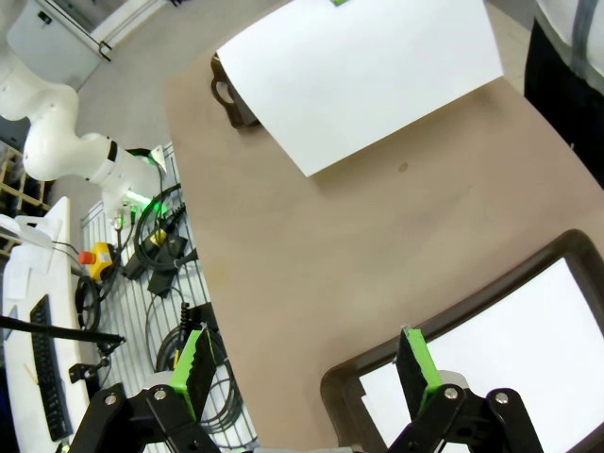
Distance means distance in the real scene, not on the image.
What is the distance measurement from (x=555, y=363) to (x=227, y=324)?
1.503 ft

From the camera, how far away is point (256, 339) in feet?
1.551

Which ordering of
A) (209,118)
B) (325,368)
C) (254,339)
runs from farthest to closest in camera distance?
1. (209,118)
2. (254,339)
3. (325,368)

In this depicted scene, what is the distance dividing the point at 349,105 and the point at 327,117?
3.0cm

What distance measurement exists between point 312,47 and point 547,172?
1.158 ft

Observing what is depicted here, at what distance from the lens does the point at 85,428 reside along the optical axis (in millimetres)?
72

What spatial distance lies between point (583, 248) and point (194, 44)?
9.782 feet

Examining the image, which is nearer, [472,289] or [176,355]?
[472,289]

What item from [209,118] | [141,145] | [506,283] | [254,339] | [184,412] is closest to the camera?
[184,412]

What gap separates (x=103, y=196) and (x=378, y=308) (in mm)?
755

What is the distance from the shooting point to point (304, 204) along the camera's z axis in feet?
1.683

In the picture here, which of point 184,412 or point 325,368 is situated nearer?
point 184,412

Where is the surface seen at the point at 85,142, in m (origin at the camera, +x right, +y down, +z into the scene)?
(-0.496, -0.214, 0.642)

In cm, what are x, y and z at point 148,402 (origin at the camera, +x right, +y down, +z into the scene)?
(-4.8, 5.1, 8.9)

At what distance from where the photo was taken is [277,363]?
448mm

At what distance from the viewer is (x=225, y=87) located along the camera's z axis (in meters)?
0.676

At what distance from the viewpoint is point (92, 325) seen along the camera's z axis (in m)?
0.768

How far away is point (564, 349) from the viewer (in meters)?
0.307

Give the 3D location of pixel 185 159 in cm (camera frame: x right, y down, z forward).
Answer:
(-24.1, -15.7, 65.5)

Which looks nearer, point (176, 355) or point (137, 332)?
point (176, 355)

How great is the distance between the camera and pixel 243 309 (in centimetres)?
49.5

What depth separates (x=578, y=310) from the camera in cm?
31.4

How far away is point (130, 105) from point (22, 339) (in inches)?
90.46
